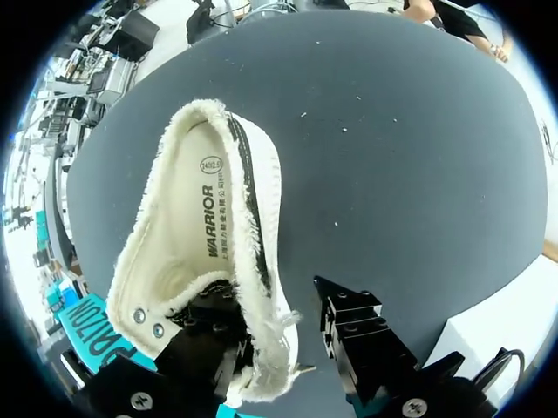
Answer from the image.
The point at (328,170): how much farther than the insole at (196,214)? [centimetres] roughly 2.0 cm
Depth of the point at (194,309) from the viewer? [centimetres] roughly 7.3 cm
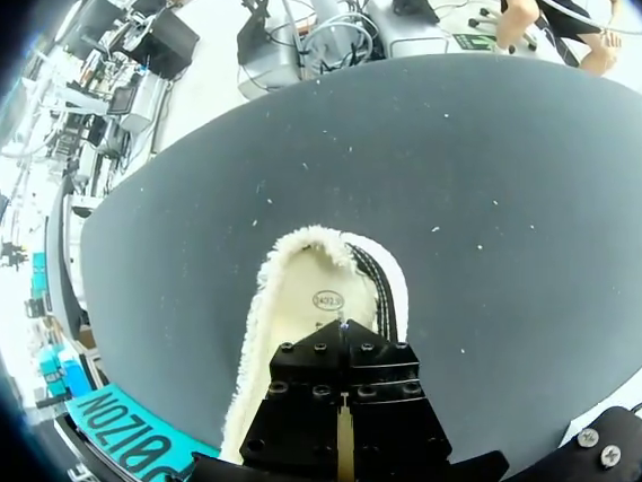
The point at (355,68): how much farther than the shoe at (304,288)? [centimetres] roughly 3.5 cm
Depth of the point at (351,124) from the viewer? [centimetres] roughly 14.7 cm
